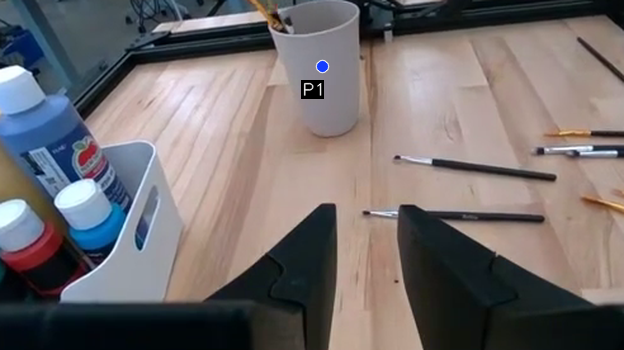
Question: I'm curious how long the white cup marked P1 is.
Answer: 0.131 meters

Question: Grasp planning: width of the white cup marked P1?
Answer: 0.069 meters

